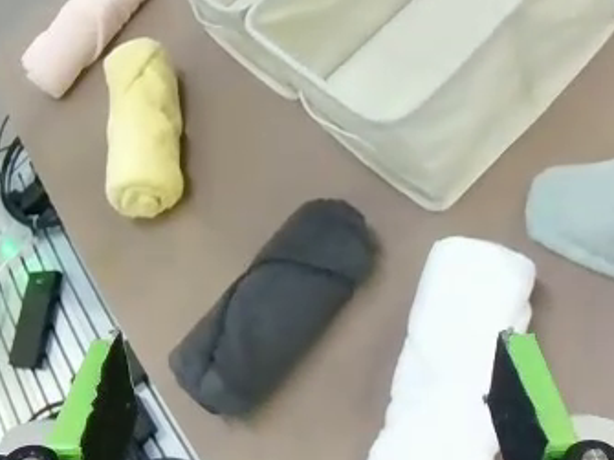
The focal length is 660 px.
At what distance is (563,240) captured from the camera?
503mm

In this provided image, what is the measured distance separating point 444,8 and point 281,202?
275 millimetres

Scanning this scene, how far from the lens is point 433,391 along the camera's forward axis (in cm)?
45.2

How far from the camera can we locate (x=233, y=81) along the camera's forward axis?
30.28 inches

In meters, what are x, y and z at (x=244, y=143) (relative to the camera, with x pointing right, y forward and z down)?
(-0.068, 0.720, -0.094)

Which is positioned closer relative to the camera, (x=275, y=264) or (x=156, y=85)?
(x=275, y=264)

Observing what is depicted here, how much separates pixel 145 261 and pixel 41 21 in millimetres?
580

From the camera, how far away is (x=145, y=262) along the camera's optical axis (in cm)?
70.5

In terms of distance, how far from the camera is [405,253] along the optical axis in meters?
0.586

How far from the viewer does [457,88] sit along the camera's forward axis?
0.484 m

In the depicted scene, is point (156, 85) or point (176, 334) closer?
point (176, 334)

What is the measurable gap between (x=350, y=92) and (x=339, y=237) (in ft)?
0.667

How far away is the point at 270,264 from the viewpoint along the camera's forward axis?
0.548 metres

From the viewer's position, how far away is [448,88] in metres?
0.478

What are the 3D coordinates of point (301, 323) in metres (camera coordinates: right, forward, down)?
(-0.004, 0.540, 0.077)

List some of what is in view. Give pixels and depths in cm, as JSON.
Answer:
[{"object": "white roll", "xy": [446, 380], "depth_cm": 45.2}]

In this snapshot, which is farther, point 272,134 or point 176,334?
point 272,134

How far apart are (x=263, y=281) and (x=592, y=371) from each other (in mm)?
274
